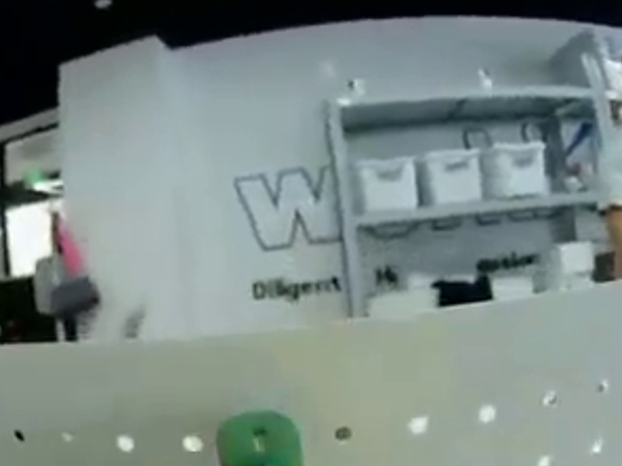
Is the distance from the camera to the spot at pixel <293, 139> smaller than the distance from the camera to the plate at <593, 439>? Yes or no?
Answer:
No
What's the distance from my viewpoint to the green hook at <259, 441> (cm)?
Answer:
About 12.0 cm
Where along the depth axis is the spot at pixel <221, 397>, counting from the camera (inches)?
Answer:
About 5.4 in
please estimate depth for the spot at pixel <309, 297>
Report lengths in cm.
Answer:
About 266.2 cm
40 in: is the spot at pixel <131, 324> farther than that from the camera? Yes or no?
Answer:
Yes
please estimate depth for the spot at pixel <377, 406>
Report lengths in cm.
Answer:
About 13.8 cm
